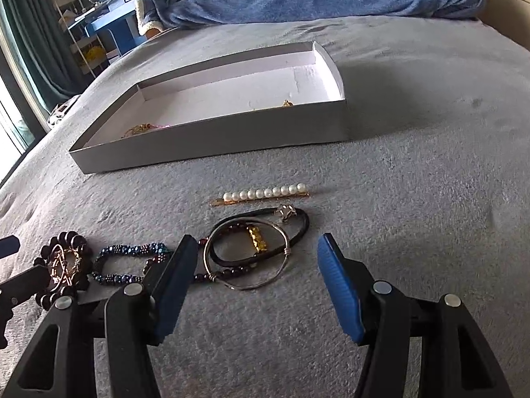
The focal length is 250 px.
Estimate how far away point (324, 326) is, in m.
0.101
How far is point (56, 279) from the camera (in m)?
0.148
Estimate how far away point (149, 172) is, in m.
0.224
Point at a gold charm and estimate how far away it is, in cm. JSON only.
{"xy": [258, 244], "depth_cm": 14.1}
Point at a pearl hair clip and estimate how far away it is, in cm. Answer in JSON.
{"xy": [265, 193], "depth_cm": 16.6}
